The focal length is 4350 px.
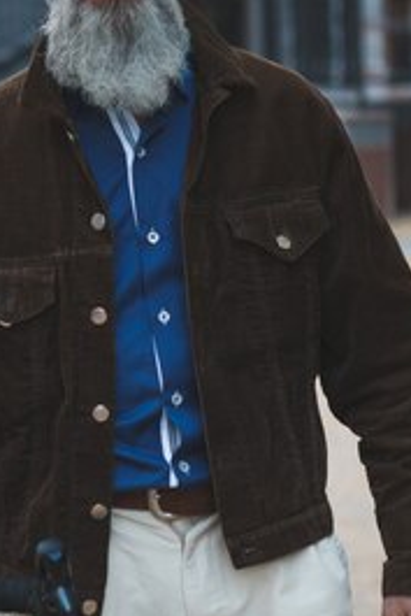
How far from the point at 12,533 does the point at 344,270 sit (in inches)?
23.1

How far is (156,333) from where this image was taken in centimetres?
588

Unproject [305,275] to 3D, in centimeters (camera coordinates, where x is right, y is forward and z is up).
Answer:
(14, 597, 4)

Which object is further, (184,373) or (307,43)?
(307,43)

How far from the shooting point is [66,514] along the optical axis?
582cm

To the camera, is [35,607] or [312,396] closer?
[35,607]

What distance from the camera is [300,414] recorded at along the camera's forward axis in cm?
602

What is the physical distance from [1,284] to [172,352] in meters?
0.26

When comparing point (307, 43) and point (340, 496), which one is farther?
point (307, 43)

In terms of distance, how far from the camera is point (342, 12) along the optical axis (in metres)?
37.3

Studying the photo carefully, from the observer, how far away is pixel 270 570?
5893mm

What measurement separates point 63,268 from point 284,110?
0.39 metres

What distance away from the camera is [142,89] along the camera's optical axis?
586 cm

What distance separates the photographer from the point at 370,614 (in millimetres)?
13337

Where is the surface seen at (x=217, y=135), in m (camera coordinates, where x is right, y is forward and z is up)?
(0.02, 5.97, 0.24)

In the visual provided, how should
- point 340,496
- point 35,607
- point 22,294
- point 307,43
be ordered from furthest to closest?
1. point 307,43
2. point 340,496
3. point 22,294
4. point 35,607

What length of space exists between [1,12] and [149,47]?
5151 cm

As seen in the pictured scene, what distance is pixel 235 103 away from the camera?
5.98 metres

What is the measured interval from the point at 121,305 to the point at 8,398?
0.22 m

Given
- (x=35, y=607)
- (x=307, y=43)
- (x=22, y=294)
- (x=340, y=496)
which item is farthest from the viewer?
(x=307, y=43)

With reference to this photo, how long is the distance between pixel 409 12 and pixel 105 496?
1480 inches

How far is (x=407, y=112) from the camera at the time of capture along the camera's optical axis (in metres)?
36.0

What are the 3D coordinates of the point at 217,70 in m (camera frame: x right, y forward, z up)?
(0.02, 5.95, 0.32)
